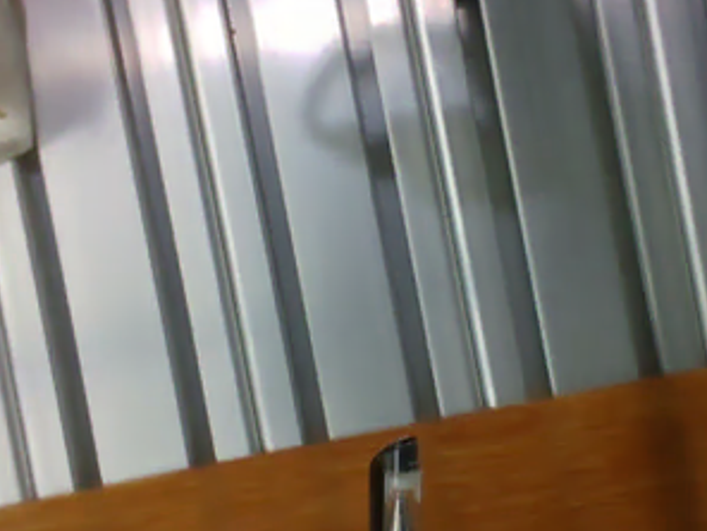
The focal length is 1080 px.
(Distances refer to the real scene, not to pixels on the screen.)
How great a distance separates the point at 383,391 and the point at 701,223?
0.410ft

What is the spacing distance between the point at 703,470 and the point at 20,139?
0.26m

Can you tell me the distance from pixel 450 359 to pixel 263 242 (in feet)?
0.25

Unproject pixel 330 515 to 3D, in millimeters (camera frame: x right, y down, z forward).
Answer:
(-8, 86, 370)

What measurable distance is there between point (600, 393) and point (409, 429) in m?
0.07

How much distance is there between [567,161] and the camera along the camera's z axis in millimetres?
372

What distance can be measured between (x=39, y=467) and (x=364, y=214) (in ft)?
0.47

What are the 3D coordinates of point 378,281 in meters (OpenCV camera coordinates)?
(0.009, 0.005, 0.374)

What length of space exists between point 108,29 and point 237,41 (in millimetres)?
44

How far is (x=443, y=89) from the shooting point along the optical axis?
1.229ft

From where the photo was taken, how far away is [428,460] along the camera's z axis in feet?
1.21

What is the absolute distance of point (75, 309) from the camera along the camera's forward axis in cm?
37.8

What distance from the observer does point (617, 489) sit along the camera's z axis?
1.196 feet

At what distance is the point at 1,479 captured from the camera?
1.240 feet

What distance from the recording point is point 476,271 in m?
0.37

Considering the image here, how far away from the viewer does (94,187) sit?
379 mm

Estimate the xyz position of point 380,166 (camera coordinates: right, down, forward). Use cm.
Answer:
(1.0, -3.5, 37.8)

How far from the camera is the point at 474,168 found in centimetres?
37.3
